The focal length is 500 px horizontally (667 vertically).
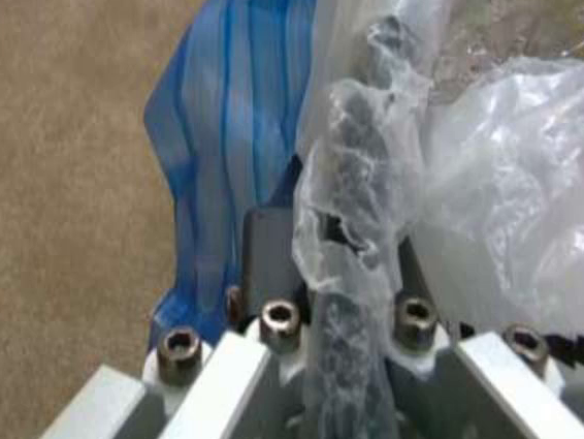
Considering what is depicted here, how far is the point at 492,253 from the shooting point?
0.120 m

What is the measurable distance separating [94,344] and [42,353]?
49 mm

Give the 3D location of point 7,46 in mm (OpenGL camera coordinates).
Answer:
(-423, 192, -720)

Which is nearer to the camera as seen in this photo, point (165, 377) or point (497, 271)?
point (165, 377)

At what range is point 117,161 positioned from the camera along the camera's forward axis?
2.082 feet

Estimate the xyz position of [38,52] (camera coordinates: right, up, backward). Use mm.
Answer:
(-376, 186, -722)

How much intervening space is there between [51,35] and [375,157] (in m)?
0.786

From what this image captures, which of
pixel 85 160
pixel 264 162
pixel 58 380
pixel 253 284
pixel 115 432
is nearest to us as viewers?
pixel 115 432

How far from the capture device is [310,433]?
9.6 centimetres

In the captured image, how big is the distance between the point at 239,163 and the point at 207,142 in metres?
0.016

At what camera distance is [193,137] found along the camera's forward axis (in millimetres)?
171

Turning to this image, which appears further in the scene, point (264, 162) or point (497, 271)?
point (264, 162)

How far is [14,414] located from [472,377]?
47.7cm

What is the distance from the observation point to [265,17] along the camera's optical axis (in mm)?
144

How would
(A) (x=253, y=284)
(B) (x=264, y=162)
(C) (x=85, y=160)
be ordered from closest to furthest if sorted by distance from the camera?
(A) (x=253, y=284), (B) (x=264, y=162), (C) (x=85, y=160)

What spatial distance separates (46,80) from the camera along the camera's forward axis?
69.6 cm

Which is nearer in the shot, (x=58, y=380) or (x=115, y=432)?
(x=115, y=432)

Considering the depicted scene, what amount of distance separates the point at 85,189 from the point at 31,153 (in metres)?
0.087

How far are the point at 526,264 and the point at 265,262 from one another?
60 millimetres

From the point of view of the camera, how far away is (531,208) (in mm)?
119

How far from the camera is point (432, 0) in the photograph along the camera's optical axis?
0.096 m

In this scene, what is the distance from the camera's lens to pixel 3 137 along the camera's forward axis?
62.7cm

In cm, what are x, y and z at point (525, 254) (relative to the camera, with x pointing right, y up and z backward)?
(5.3, -0.6, -11.8)
